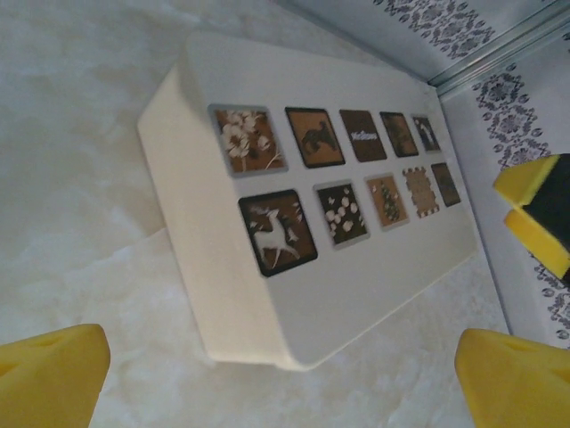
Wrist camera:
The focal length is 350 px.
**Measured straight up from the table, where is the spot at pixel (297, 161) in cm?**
approximately 8.5 cm

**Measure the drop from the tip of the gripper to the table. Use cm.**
approximately 13.5 cm

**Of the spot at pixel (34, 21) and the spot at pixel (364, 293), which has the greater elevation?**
the spot at pixel (364, 293)

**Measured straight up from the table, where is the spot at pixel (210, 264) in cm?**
approximately 4.2 cm

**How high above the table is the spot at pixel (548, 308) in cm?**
approximately 3.8 cm

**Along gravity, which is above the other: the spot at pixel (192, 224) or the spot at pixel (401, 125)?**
the spot at pixel (401, 125)

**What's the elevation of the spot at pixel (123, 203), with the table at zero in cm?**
approximately 0.0 cm

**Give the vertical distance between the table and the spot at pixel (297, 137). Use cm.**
approximately 8.5 cm

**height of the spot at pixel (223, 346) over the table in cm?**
approximately 2.7 cm

